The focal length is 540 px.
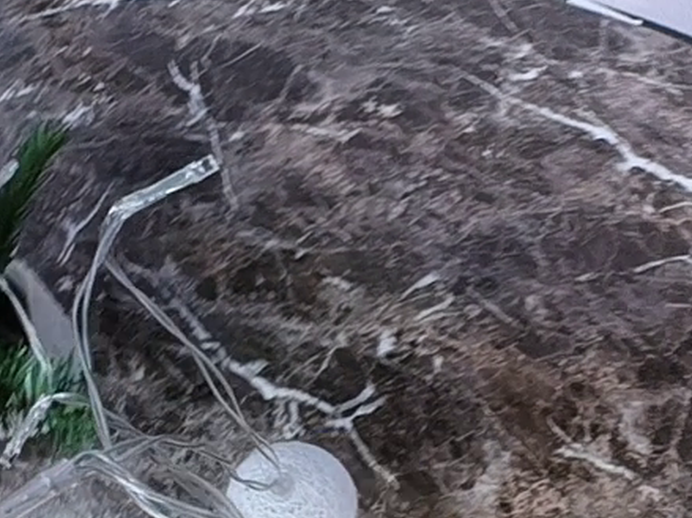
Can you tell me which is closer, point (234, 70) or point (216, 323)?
point (216, 323)

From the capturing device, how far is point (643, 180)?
1.052ft

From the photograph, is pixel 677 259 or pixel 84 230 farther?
pixel 84 230

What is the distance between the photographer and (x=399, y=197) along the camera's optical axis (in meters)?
0.336

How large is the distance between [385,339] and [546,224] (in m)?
0.122

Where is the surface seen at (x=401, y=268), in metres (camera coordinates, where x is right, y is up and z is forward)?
(0.032, -0.005, 0.316)

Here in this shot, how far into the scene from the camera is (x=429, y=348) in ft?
0.966

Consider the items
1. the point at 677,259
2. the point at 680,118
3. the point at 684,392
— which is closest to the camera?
the point at 684,392

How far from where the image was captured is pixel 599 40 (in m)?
0.374

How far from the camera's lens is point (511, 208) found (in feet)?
1.061

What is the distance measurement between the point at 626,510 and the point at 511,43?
327 mm

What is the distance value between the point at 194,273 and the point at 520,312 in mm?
200

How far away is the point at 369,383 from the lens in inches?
11.44

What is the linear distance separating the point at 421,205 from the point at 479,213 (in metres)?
0.036

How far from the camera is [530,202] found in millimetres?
324

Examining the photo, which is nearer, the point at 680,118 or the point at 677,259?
the point at 677,259

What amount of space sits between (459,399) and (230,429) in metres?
0.128

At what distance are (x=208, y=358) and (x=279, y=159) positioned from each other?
5.55 inches

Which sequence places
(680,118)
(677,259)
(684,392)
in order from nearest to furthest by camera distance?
1. (684,392)
2. (677,259)
3. (680,118)

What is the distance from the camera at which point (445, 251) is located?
1.042 feet

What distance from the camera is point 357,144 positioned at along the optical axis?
1.171 feet

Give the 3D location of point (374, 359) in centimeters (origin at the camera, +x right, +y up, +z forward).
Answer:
(1.6, -5.6, 29.6)

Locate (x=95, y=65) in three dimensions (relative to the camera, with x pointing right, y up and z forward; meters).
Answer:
(-0.224, 0.180, 0.434)
